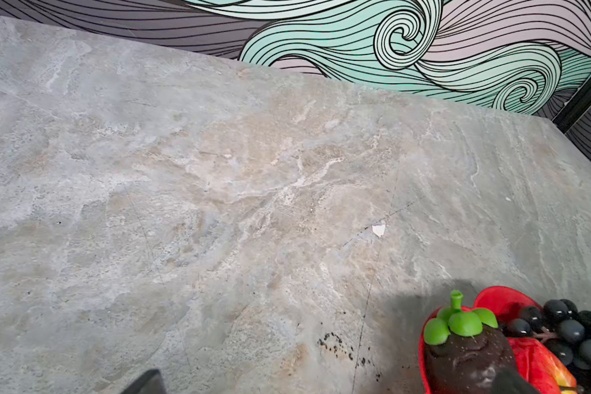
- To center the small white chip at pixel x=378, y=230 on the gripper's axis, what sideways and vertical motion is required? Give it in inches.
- Move the gripper 2.4 in to the right and 4.8 in down.
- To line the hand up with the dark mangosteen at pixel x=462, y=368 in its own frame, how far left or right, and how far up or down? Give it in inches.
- The alignment correction needed for the dark mangosteen at pixel x=462, y=368 in the gripper's frame is 3.5 in to the right and 4.2 in down.
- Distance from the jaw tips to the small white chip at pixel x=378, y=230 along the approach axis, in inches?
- Still 10.2 in.
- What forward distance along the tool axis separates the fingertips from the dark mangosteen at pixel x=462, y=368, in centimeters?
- 8.3 cm from the fingertips.
